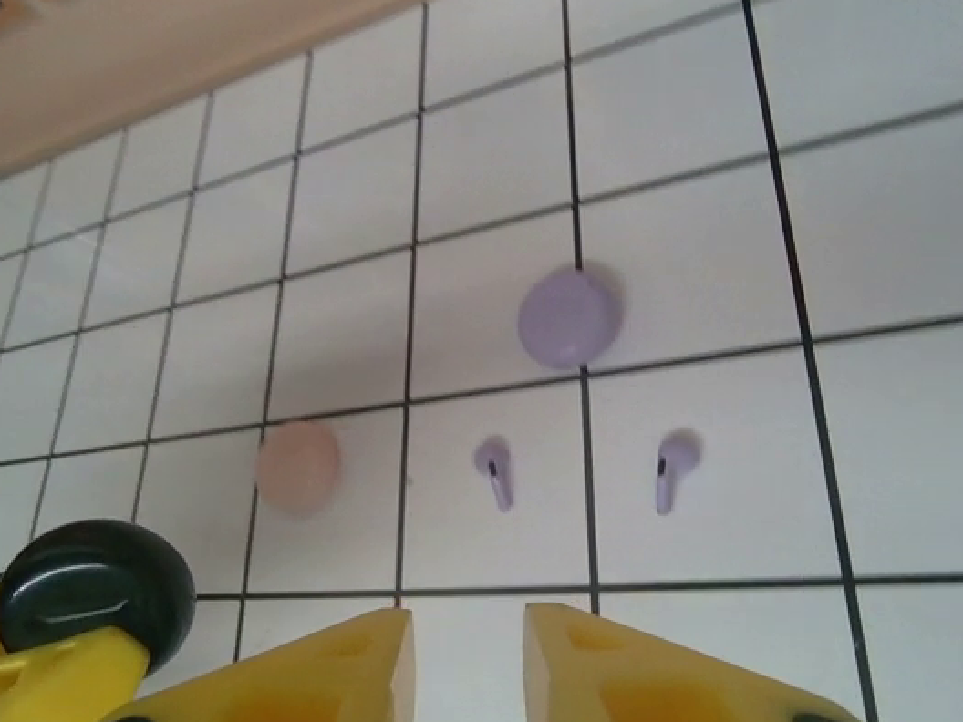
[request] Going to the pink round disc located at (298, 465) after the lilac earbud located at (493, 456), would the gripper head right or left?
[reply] Left
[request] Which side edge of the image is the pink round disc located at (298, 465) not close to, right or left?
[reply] Right
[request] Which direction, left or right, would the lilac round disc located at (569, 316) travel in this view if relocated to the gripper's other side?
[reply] Left
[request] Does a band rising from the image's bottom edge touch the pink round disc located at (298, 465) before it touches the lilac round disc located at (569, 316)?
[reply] Yes
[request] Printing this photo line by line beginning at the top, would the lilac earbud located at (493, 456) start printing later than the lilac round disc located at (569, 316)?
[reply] Yes
